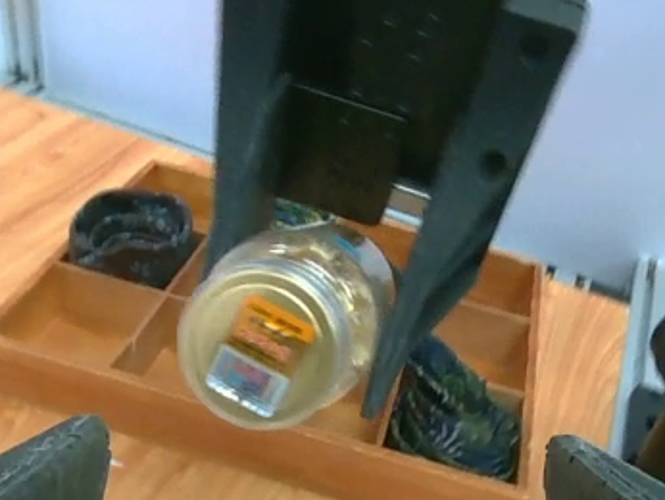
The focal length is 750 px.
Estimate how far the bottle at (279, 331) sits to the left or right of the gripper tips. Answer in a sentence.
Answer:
The left/right gap between the gripper fingers and the bottle at (279, 331) measures 1.1 cm to the left.
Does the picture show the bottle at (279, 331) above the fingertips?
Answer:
Yes.
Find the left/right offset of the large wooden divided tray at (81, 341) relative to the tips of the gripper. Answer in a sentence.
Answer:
Laterally, the large wooden divided tray lies away from the gripper tips by 17.9 cm to the left.
